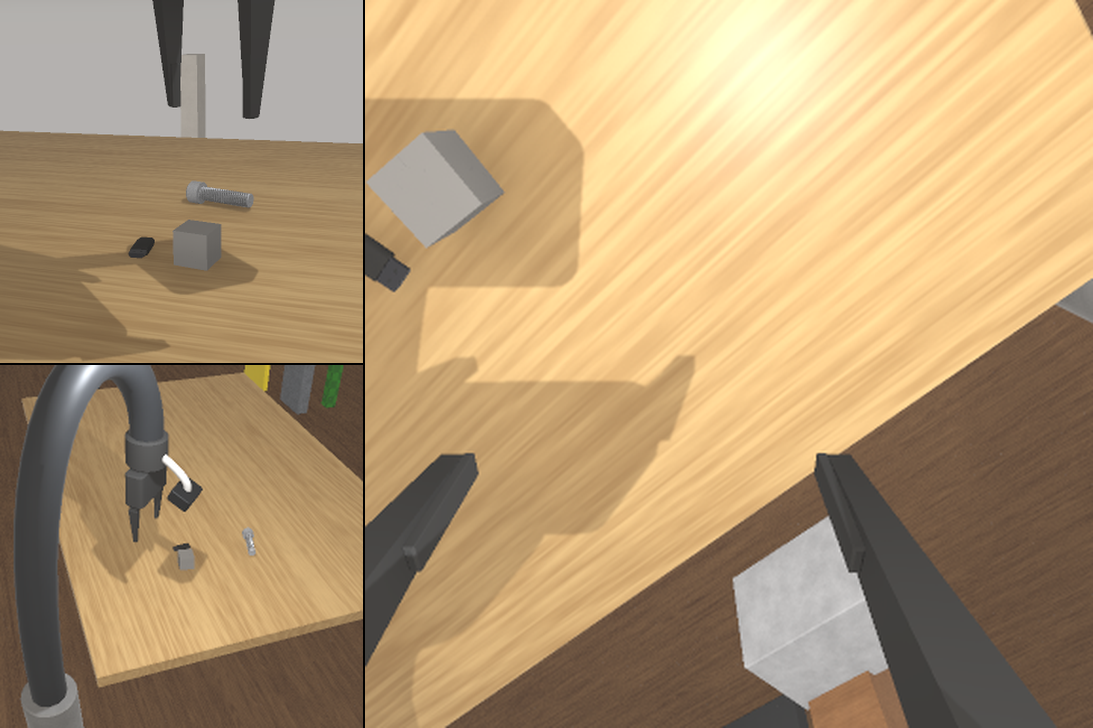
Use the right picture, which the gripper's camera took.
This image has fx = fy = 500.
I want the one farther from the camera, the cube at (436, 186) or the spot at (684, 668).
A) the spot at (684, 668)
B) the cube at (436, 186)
A
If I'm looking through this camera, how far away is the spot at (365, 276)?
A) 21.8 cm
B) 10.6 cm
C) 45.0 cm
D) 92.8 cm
A
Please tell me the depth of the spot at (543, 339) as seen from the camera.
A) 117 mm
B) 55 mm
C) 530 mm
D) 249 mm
D
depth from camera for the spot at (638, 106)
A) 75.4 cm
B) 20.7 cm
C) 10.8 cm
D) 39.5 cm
B
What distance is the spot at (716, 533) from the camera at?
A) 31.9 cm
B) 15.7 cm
A
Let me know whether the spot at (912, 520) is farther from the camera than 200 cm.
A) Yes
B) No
B
